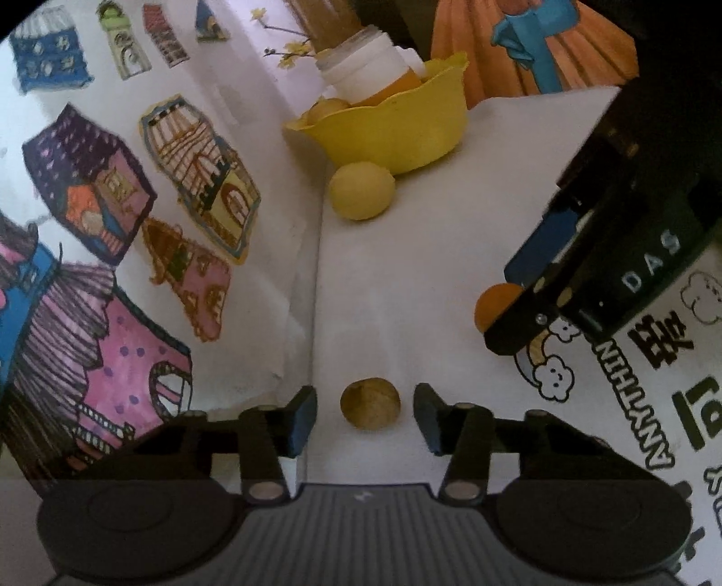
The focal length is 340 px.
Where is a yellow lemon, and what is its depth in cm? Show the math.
Location: (362, 188)
Edges: (329, 195), (395, 186)
Apparent span = sqrt((395 - 329)**2 + (195 - 186)**2) = 67 px
Physical span ~ 6.0 cm
Distance from the camera = focal length * physical span / apparent span = 340 * 6.0 / 67 = 30.4 cm
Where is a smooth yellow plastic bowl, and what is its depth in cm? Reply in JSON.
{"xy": [414, 127], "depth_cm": 27.6}
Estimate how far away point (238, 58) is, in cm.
25.9
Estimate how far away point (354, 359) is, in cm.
20.4
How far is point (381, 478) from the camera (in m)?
0.146
